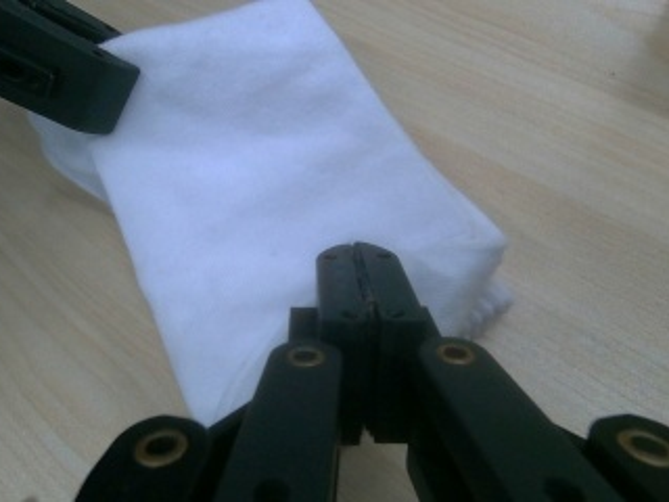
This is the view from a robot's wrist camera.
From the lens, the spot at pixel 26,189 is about 0.166 m away.
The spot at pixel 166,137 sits 0.126 m from the camera.
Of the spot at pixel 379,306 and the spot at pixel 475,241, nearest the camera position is the spot at pixel 379,306.
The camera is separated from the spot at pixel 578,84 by 0.146 m.
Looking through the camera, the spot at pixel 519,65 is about 0.152 m away.
